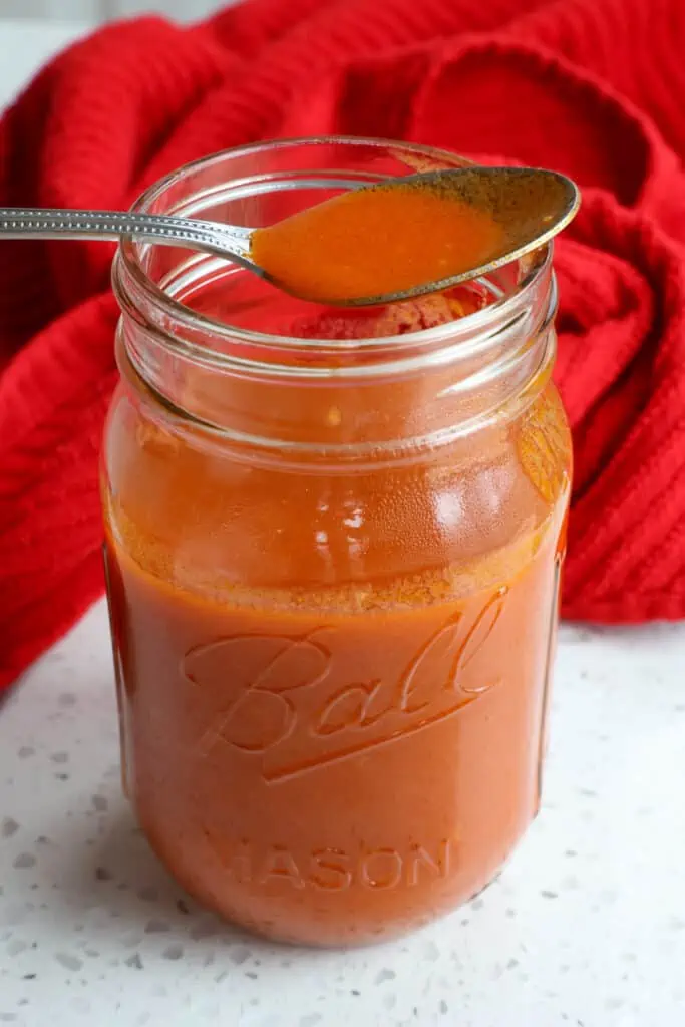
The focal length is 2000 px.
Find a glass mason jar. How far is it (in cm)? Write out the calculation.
Position in the image: (330, 564)
Opposite edges: (305, 144), (348, 940)
Size in the image = √((348 − 305)² + (940 − 144)²) = 797 px
Real size ≈ 13.6 cm
Distance from the camera = focal length × real size ÷ size in the image = 2000 × 13.6 ÷ 797 = 34.1 cm
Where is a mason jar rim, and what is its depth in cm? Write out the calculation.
Position in the image: (286, 342)
Opposite edges: (116, 265), (529, 293)
Size in the image = √((529 − 116)² + (293 − 265)²) = 414 px
Real size ≈ 6.6 cm
Distance from the camera = focal length × real size ÷ size in the image = 2000 × 6.6 ÷ 414 = 31.9 cm
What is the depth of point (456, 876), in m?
0.366
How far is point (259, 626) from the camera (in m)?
0.331
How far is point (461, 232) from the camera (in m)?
0.337
